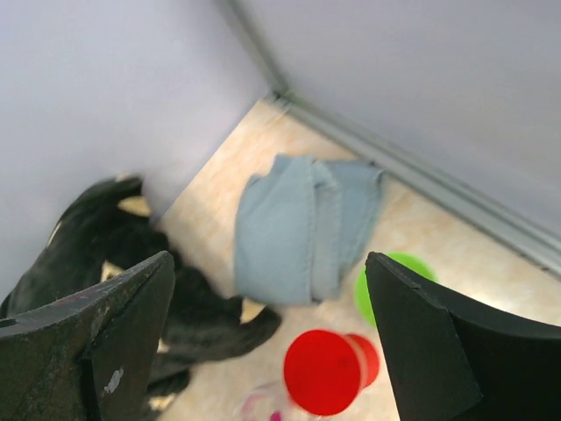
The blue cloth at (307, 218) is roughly 22.6 centimetres across.
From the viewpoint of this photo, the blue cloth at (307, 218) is 55.3 centimetres away.
